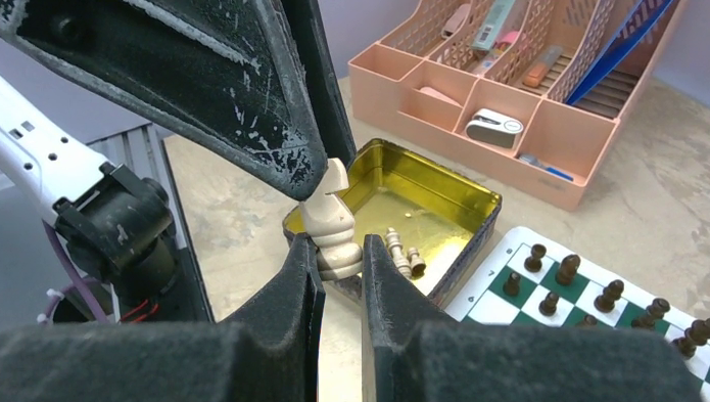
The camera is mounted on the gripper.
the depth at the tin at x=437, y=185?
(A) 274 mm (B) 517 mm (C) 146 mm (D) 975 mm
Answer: B
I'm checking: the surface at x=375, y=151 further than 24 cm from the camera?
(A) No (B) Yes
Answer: B
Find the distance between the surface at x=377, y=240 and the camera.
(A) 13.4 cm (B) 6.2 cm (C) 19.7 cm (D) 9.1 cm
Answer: A
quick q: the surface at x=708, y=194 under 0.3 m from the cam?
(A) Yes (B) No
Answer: B
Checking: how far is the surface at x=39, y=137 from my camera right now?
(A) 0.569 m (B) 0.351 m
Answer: B
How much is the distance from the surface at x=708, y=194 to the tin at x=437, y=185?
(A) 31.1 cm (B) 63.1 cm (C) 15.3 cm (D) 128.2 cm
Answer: A
